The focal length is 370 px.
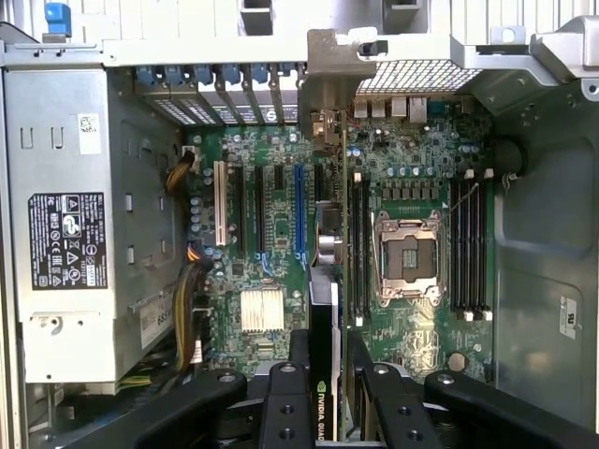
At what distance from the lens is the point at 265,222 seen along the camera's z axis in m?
0.388

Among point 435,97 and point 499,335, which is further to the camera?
point 499,335

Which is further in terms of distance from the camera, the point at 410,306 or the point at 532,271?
the point at 410,306

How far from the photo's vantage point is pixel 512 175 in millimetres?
361

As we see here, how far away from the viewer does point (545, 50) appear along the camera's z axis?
24.1 cm

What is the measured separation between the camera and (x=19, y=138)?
9.45 inches

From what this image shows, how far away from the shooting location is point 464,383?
0.345 feet

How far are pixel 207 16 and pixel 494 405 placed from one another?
17.05 inches

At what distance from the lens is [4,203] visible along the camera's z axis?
0.242 meters

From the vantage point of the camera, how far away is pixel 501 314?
0.384 m

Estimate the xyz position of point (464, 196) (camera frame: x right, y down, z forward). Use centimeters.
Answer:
(17.3, -3.3, 38.8)

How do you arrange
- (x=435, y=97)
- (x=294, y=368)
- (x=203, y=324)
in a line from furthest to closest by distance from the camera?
(x=203, y=324)
(x=435, y=97)
(x=294, y=368)

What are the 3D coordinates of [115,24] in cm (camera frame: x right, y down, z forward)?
(-20.1, -22.1, 39.8)

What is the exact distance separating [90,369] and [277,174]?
9.21 inches

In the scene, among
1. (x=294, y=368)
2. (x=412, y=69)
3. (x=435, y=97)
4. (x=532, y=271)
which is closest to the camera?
(x=294, y=368)

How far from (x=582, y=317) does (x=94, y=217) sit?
352mm

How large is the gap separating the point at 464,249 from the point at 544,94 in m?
0.170

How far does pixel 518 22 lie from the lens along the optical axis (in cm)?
39.7

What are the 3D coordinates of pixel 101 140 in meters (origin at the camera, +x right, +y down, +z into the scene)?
(-0.130, -0.058, 0.241)

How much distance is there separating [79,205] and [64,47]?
0.335ft

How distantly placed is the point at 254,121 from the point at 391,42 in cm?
17.1

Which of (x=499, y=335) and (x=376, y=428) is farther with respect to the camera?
(x=499, y=335)

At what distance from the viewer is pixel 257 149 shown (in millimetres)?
386
